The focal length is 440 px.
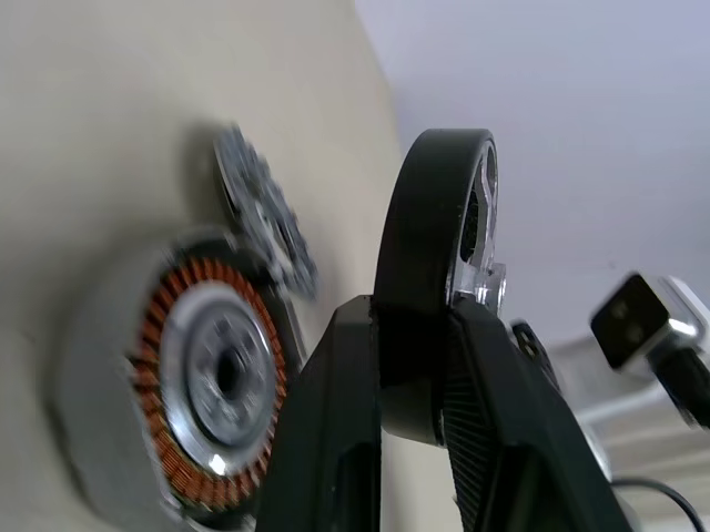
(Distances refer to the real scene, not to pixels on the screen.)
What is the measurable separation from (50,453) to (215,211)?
11.0 centimetres

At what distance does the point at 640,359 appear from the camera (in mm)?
207

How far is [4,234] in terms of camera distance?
101 millimetres

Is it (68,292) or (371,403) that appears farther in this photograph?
(68,292)

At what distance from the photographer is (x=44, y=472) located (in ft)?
0.318

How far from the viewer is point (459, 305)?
0.088 m

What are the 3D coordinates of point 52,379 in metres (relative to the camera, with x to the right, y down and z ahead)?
(-0.072, 0.026, 0.103)

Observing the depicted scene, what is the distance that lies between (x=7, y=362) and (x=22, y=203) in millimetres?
40

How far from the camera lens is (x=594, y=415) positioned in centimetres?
22.5

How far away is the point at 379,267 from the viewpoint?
0.296 ft

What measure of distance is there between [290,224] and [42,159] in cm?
11.9

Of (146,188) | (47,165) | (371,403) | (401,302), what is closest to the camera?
(371,403)

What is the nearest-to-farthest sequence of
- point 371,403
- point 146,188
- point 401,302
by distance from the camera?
point 371,403, point 401,302, point 146,188

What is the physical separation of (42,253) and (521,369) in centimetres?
11.4

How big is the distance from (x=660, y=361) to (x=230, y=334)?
199 mm

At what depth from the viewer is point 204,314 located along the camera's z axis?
0.136 metres

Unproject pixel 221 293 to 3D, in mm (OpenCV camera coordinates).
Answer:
(-45, 7, 147)

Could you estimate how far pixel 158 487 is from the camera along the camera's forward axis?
10.3 centimetres

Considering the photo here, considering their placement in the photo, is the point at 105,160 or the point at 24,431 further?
the point at 105,160

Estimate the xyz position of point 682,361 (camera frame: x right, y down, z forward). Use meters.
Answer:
(0.151, 0.041, 0.196)

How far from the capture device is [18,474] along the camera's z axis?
0.093m

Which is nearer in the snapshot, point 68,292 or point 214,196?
point 68,292
